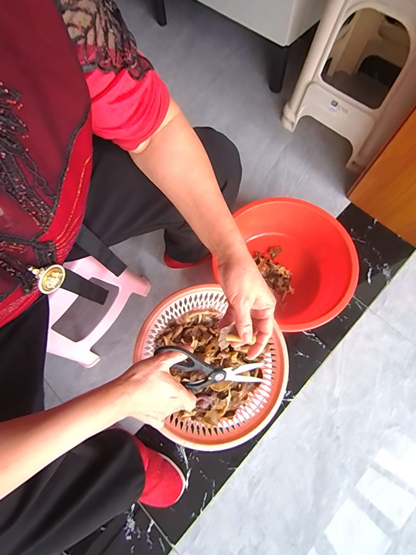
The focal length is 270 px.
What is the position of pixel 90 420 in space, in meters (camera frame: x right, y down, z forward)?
(-0.139, 0.169, 0.319)

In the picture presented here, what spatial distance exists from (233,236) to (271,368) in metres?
0.325

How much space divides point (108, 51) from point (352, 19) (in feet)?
3.512

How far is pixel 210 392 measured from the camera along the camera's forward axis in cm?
50.7

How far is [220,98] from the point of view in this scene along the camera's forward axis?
1081 mm

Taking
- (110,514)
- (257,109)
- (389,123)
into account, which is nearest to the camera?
(110,514)

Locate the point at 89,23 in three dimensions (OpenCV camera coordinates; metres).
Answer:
(-0.094, -0.201, 0.213)

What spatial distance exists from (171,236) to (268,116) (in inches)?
28.78

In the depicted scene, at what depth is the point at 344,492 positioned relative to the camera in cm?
65.2

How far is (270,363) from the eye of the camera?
55.2cm

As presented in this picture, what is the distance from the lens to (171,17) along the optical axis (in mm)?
1183

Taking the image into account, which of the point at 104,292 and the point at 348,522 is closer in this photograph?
the point at 104,292

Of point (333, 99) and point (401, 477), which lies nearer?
point (401, 477)

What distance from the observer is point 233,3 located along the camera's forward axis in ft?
2.945

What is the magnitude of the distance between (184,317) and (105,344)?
1.164 feet

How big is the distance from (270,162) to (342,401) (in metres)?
0.808

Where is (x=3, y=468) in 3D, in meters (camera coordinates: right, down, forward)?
(-0.203, 0.189, 0.266)

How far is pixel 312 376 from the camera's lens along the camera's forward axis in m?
0.743

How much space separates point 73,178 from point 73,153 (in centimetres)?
2.3

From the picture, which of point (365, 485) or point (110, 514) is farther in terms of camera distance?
point (365, 485)

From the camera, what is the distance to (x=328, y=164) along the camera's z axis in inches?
38.66

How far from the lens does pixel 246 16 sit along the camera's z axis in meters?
0.899

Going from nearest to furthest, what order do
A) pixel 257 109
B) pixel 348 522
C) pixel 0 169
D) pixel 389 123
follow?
pixel 0 169, pixel 348 522, pixel 389 123, pixel 257 109
